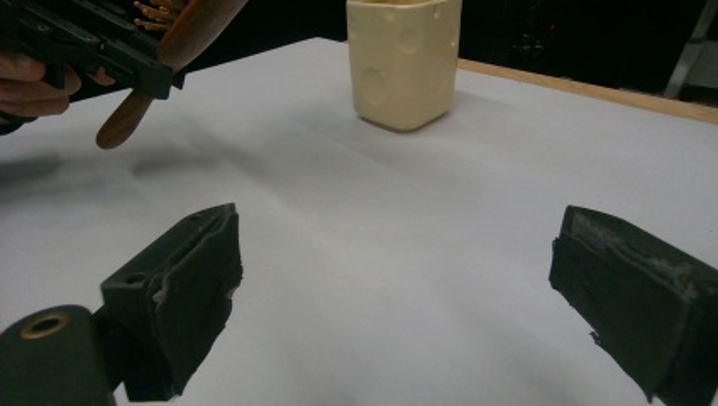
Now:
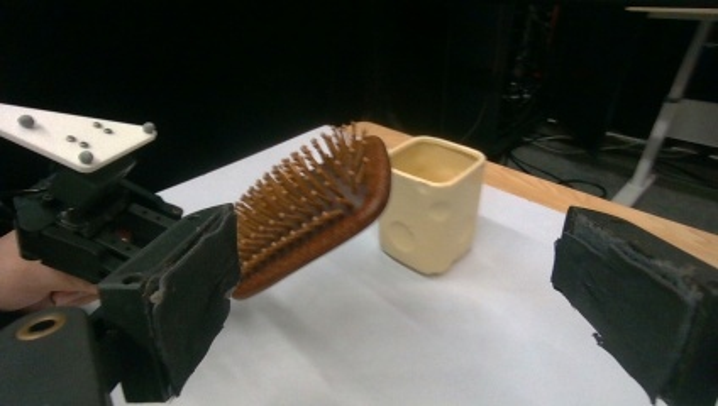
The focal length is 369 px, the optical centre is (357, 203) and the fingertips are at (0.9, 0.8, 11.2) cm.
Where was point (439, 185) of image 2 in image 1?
[408, 7]
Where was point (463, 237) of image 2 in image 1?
[439, 89]
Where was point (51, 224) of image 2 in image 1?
out of view
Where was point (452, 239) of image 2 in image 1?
[427, 84]
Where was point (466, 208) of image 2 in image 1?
[441, 46]
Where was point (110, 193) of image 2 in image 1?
out of view
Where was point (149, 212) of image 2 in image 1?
[86, 2]
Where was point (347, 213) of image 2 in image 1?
out of view
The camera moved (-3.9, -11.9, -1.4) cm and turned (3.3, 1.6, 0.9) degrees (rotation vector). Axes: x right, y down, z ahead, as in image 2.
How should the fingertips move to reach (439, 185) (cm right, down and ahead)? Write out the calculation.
In image 1: (408, 7)
Lens distortion: small
With the camera's turn undone = (408, 7) rotated by (-3.3, -1.6, -0.9) degrees = (393, 33)
Shift in y = 33 − 185 = -152 px
Pixels from centre = 33 − 203 = -170 px
Depth = (focal length × move down − pixels from centre × move ahead) ÷ shift = (369 × (-11.9) − (-170) × (-1.4)) ÷ (-152) = (-4391.1 − 238) ÷ (-152) = -4629.1 ÷ (-152) = 30.5 cm
Right of the camera = (x − centre x) × depth ÷ focal length = (439 − 357) × 30.5 ÷ 369 = 6.8 cm
Down from the camera = (y − centre y) × depth ÷ focal length = (185 − 203) × 30.5 ÷ 369 = -1.5 cm
From the fingertips = (right, down, depth) − fingertips = (6.8, -1.5, 30.5) − (0.9, 0.8, 11.2) = (5.9, -2.3, 19.3) cm
Between the fingers? no
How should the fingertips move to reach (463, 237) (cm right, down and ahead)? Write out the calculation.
In image 1: (439, 89)
Lens distortion: small
With the camera's turn undone = (439, 89) rotated by (-3.3, -1.6, -0.9) degrees = (425, 111)
Shift in y = 111 − 237 = -126 px
Pixels from centre = 111 − 203 = -92 px
Depth = (focal length × move down − pixels from centre × move ahead) ÷ shift = (369 × (-11.9) − (-92) × (-1.4)) ÷ (-126) = (-4391.1 − 128.8) ÷ (-126) = -4519.9 ÷ (-126) = 35.9 cm
Right of the camera = (x − centre x) × depth ÷ focal length = (463 − 357) × 35.9 ÷ 369 = 10.3 cm
Down from the camera = (y − centre y) × depth ÷ focal length = (237 − 203) × 35.9 ÷ 369 = 3.3 cm
From the fingertips = (right, down, depth) − fingertips = (10.3, 3.3, 35.9) − (0.9, 0.8, 11.2) = (9.4, 2.5, 24.7) cm
Between the fingers? no
